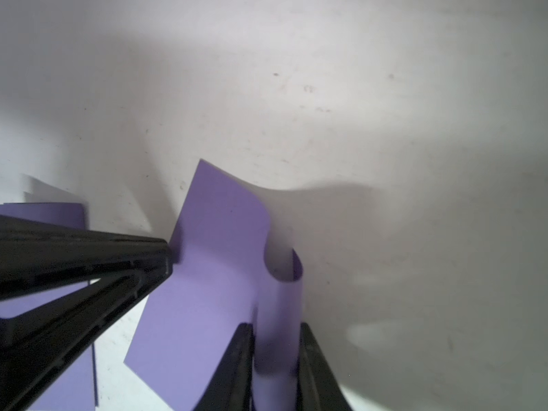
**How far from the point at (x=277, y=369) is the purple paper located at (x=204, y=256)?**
Around 0.055 m

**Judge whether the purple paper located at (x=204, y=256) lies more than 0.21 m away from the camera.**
No

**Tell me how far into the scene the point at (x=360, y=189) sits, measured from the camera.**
Around 0.086 m

